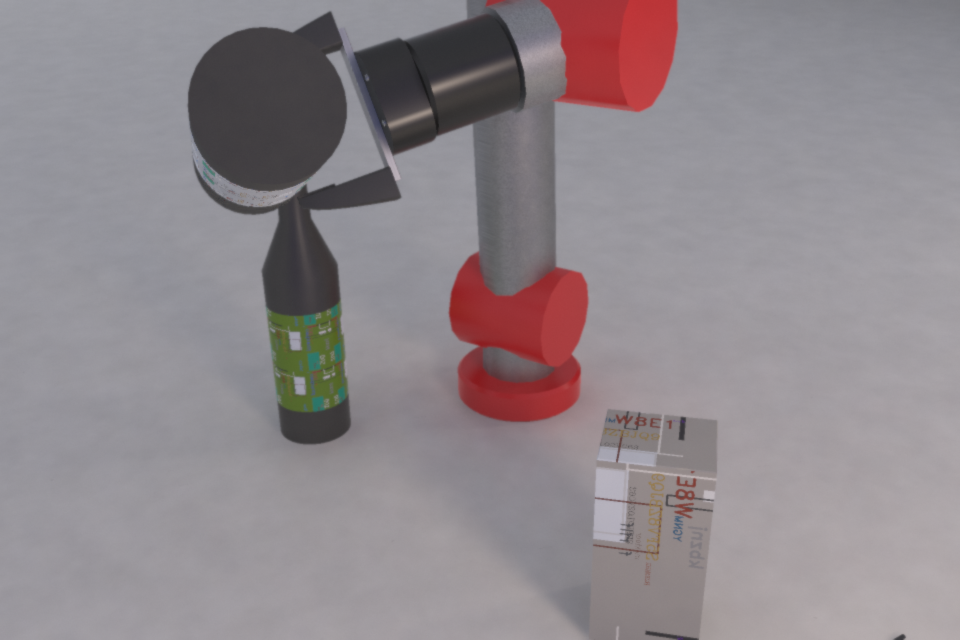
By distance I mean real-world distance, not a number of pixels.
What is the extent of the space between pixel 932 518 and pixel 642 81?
496 millimetres

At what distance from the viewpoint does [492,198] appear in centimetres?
98.5

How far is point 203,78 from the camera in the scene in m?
0.542

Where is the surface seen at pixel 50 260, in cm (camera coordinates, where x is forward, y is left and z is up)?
(151.4, 66.3, 9.2)

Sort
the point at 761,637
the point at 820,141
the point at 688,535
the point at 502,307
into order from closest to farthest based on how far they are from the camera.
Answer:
1. the point at 688,535
2. the point at 761,637
3. the point at 502,307
4. the point at 820,141

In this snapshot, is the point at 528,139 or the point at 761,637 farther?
the point at 528,139

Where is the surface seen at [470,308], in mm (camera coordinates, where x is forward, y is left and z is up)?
(1053, 10, 12)

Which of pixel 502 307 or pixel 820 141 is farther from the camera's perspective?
pixel 820 141

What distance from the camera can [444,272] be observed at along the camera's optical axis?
144.9 centimetres

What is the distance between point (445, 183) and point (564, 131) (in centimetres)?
43.8

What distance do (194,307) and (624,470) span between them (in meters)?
0.828

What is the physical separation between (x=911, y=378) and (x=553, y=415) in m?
0.429

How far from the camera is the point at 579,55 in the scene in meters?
0.716

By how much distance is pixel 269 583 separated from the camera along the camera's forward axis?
83.9 cm

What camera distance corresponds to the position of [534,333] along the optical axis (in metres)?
1.015

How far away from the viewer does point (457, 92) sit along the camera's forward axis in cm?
70.6

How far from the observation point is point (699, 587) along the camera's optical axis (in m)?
0.728

